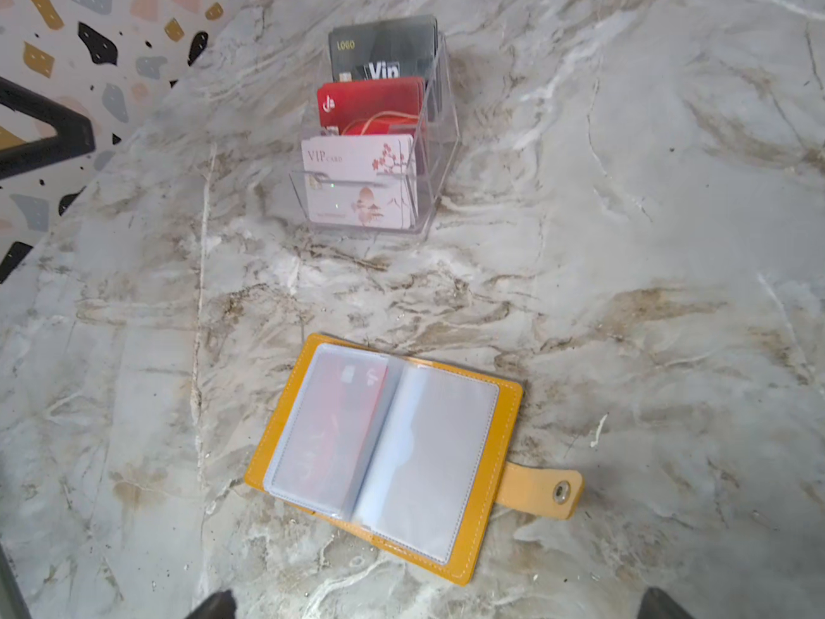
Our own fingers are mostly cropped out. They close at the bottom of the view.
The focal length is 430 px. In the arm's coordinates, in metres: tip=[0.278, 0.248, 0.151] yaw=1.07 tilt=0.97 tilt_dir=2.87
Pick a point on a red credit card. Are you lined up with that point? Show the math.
Red credit card: at (351, 100)
Going straight down, the gripper lands at: (519, 603)
Error right in the picture ≈ -0.082 m
Error up in the picture ≈ 0.300 m
Picture right, in the arm's axes = (cos(yaw), sin(yaw)) = (cos(1.07), sin(1.07)) = (0.480, 0.877)
Picture up, in the arm's axes = (-sin(yaw), cos(yaw)) = (-0.877, 0.480)
Move = error right × picture right + error up × picture up = -0.082 × (0.480, 0.877) + 0.300 × (-0.877, 0.480) = (-0.302, 0.072) m
Goal = tip + move = (0.278, 0.248) + (-0.302, 0.072) = (-0.024, 0.320) m
Length of the move = √((-0.302)² + 0.072²) = 0.310 m
Lined up (within 0.02 m)? 0.310 ≥ 0.02, so no
